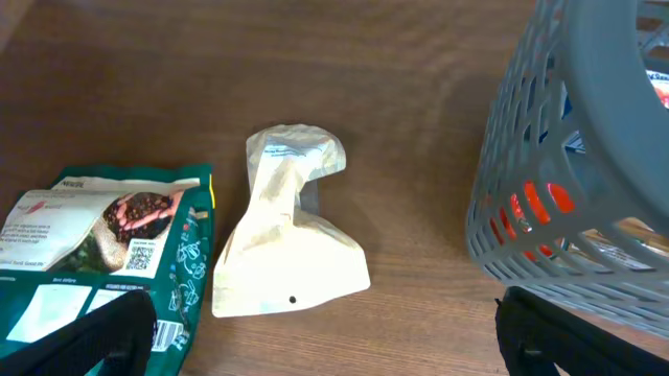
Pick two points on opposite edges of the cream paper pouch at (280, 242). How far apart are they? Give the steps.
Actual size ≈ 19.7 cm
Edges: (259, 132), (293, 309)
Apparent size = √((293 - 259)² + (309 - 132)²) = 180 px
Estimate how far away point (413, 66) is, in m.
0.439
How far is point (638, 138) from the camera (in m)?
0.080
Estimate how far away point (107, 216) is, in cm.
31.0
